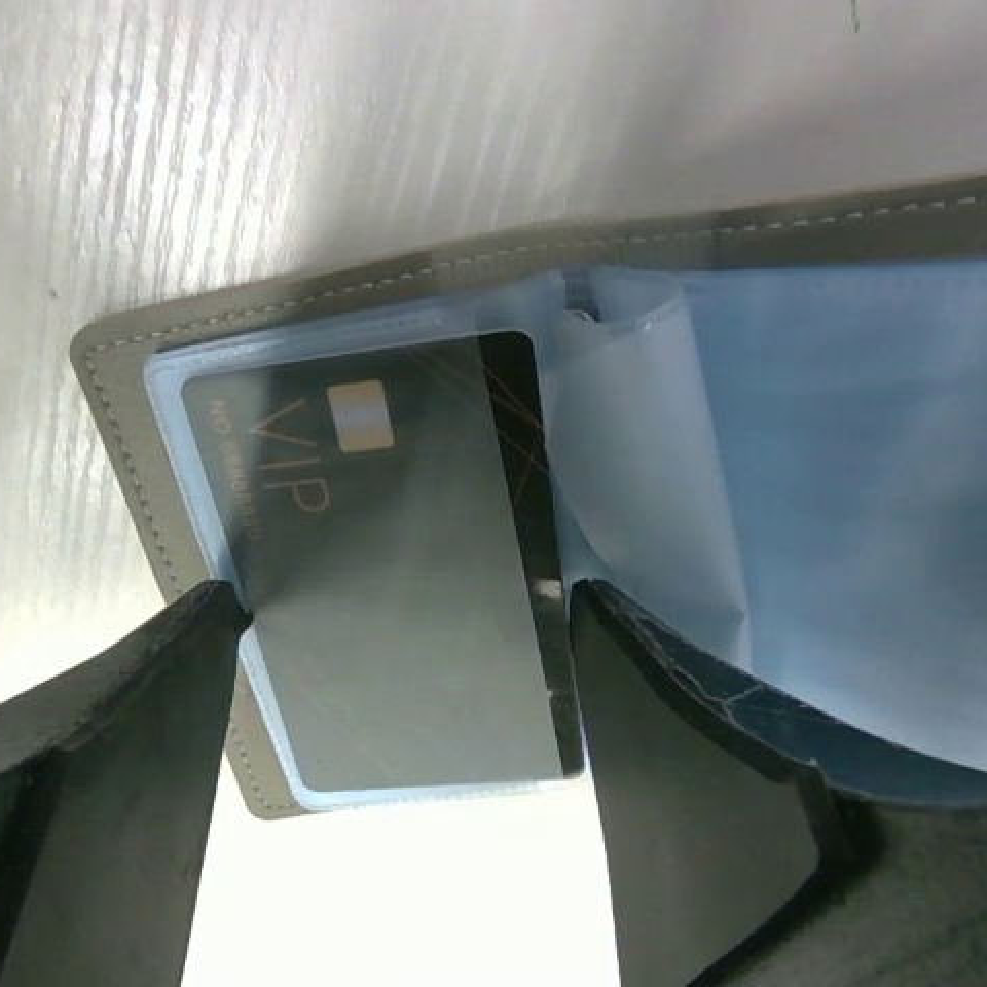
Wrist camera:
Determine the left-right offset of the open grey wallet at column 161, row 391 from the fingertips.
Answer:
3.8 centimeters to the left
how far ahead along the gripper direction is the open grey wallet at column 161, row 391
Answer:
2.2 centimeters
